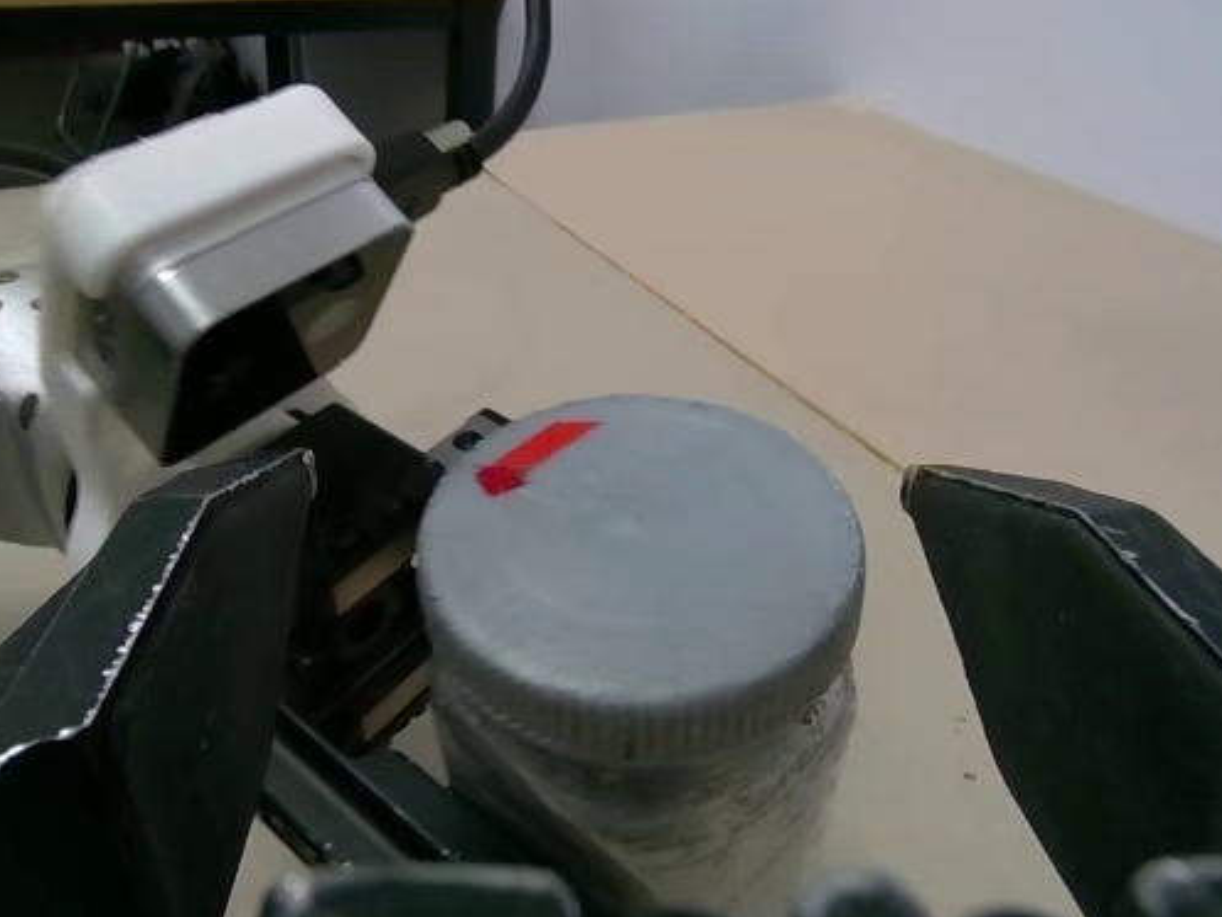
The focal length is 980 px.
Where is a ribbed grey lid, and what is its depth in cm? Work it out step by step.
Position in the image: (645, 561)
Opposite edges: (421, 593), (865, 562)
Span in pixels = sqrt((865 - 421)^2 + (593 - 562)^2) = 445 px
True span ≈ 4.7 cm
Depth = focal length * true span / span in pixels = 980 * 4.7 / 445 = 10.4 cm
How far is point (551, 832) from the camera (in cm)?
11.2
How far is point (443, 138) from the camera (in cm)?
17.1
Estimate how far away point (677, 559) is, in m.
0.10
